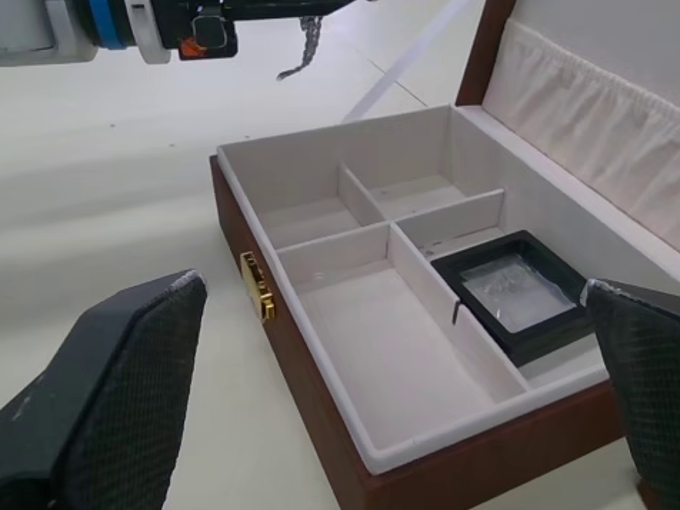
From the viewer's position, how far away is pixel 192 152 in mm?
434

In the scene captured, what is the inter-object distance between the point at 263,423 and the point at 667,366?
7.85 inches

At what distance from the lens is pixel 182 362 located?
88 millimetres

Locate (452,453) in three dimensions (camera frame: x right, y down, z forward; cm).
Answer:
(3.6, 6.4, 18.0)

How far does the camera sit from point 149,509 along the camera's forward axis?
0.08 m

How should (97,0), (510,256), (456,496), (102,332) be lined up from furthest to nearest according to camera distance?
(510,256), (97,0), (456,496), (102,332)

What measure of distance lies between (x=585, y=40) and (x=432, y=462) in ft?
0.81

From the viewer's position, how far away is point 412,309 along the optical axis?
0.29 meters

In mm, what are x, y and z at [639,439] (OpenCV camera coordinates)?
(46, 29, 85)

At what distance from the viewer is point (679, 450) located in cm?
7.5

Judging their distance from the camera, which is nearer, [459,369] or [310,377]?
[310,377]

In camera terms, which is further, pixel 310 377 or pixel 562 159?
pixel 562 159

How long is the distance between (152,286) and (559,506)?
7.89 inches

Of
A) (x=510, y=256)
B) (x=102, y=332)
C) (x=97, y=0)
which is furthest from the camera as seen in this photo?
(x=510, y=256)

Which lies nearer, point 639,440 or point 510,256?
point 639,440

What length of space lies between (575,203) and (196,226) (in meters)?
0.23

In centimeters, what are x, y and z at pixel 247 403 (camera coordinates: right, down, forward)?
(-4.2, 6.8, 25.7)

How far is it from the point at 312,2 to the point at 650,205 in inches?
7.79

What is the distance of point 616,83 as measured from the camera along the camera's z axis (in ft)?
0.93

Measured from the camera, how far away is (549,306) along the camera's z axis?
0.28 meters

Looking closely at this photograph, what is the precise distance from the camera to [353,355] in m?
0.27

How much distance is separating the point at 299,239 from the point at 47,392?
281 mm

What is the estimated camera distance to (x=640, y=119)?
0.895 feet
